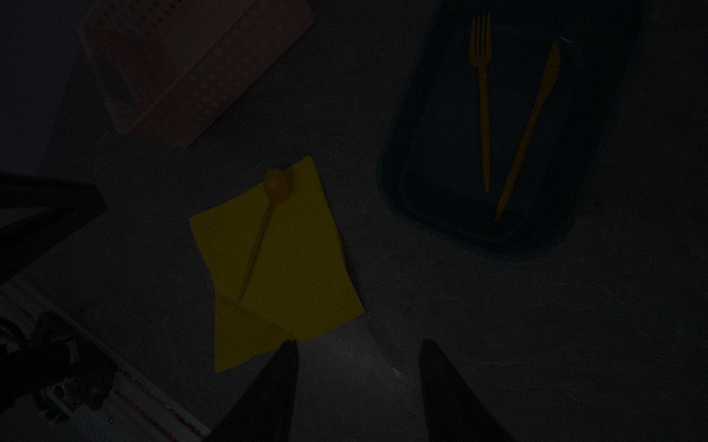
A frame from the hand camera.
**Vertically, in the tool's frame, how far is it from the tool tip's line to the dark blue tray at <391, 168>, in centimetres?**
0.9 centimeters up

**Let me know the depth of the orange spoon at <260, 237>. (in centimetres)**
33.2 centimeters

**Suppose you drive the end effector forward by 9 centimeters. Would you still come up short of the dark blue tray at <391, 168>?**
yes

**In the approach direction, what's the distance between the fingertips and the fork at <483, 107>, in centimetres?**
22.4 centimeters

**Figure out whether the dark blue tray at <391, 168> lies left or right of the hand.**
right

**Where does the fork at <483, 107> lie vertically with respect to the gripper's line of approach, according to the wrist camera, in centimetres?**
6.2 centimeters up

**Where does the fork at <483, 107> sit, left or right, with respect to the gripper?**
right

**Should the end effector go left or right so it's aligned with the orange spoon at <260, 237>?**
left

